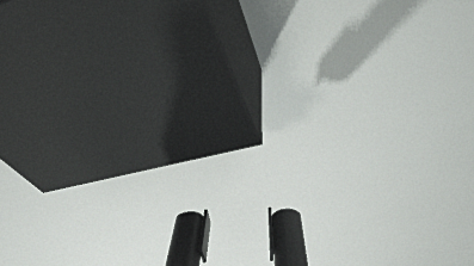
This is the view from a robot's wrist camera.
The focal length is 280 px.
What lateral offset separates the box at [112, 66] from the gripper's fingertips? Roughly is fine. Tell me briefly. Approximately 29 mm to the left.
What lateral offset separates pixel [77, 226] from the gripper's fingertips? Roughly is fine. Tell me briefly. Approximately 130 mm to the left.
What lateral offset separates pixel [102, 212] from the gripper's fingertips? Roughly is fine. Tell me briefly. Approximately 104 mm to the left.
